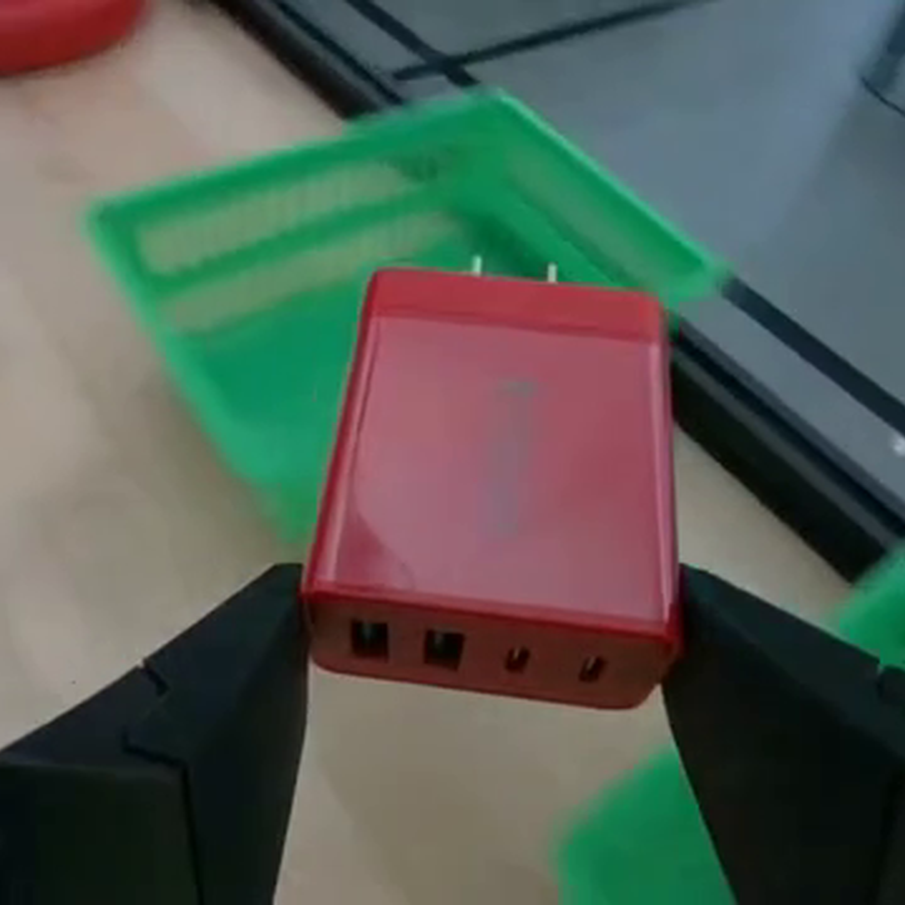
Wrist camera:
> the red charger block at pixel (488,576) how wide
1.8 inches
